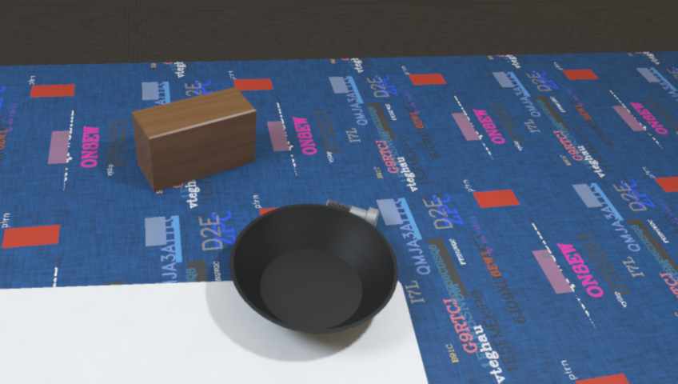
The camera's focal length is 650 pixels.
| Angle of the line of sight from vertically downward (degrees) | 48° |
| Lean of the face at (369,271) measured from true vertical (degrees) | 37° |
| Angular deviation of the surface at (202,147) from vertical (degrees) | 0° |
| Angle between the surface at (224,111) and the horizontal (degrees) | 0° |
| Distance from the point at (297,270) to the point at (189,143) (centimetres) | 14.7 centimetres |
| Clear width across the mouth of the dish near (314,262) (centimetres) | 12.3 centimetres |
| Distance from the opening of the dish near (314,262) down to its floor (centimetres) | 3.0 centimetres |
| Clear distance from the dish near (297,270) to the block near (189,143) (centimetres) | 9.3 centimetres |
